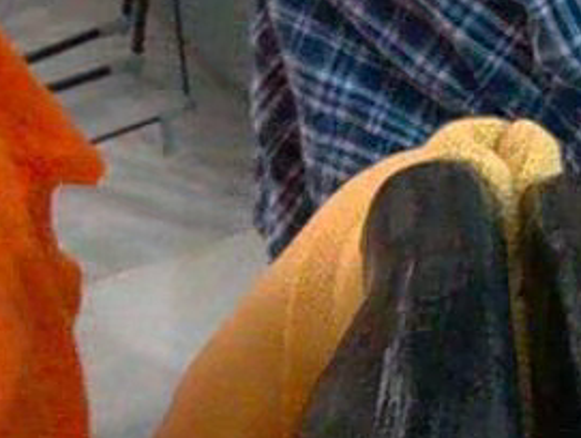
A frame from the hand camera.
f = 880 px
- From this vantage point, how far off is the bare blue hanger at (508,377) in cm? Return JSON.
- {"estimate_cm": null}
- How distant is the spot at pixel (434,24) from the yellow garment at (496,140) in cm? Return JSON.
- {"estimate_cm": 17.7}
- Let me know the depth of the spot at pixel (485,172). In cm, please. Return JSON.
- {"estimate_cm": 9.6}
